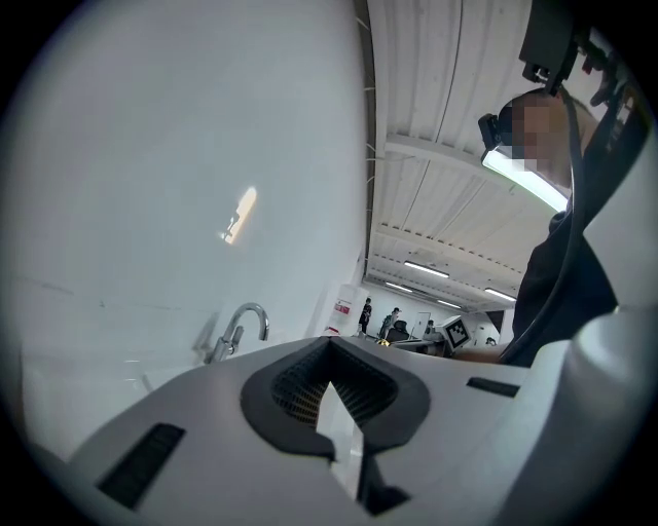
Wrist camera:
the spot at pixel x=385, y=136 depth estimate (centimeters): 126.1
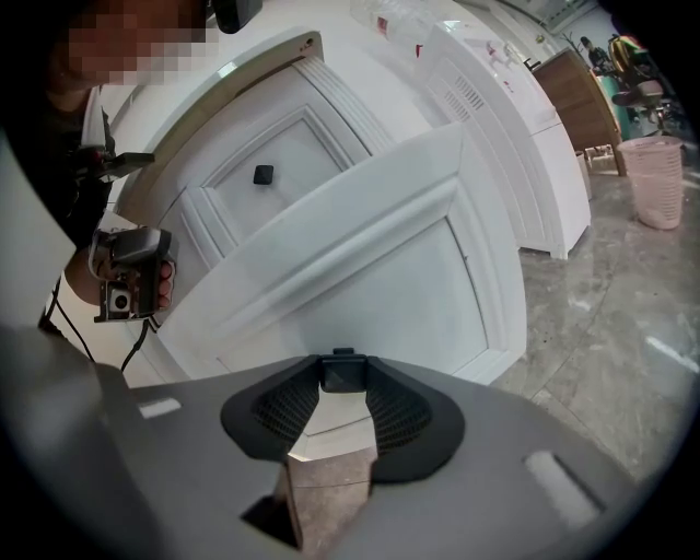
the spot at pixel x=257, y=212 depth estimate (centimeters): 23.4
